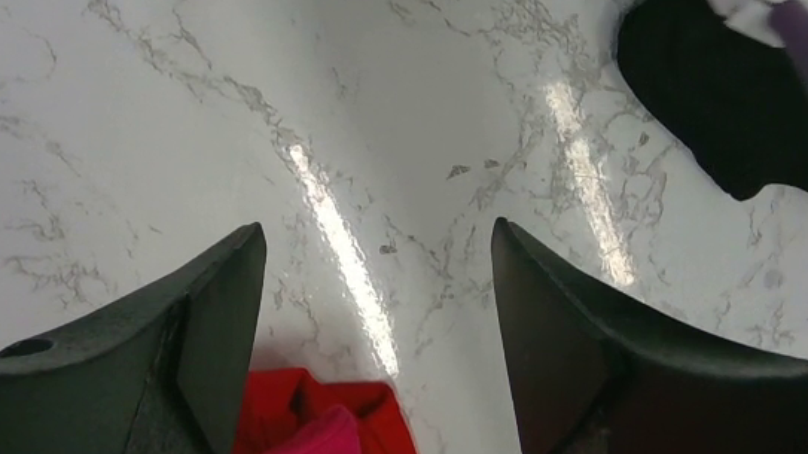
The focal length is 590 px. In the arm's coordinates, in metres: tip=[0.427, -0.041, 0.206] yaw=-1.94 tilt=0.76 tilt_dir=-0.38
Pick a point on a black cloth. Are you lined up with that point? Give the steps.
Black cloth: pixel (725, 91)
Where the gripper would land, going straight down: (376, 158)
Offset right in the picture ≈ 0.195 m
Offset up in the picture ≈ 0.038 m
Picture right, in the arm's axes = (cos(yaw), sin(yaw)) = (cos(-1.94), sin(-1.94)) = (-0.361, -0.933)
Picture up, in the arm's axes = (-sin(yaw), cos(yaw)) = (0.933, -0.361)
Move = offset right × picture right + offset up × picture up = 0.195 × (-0.361, -0.933) + 0.038 × (0.933, -0.361) = (-0.035, -0.196) m
New position = tip + move = (0.427, -0.041) + (-0.035, -0.196) = (0.392, -0.237) m
Distance to move = √((-0.035)² + (-0.196)²) = 0.199 m
Lined up (within 0.02 m)? 0.199 ≥ 0.02, so no
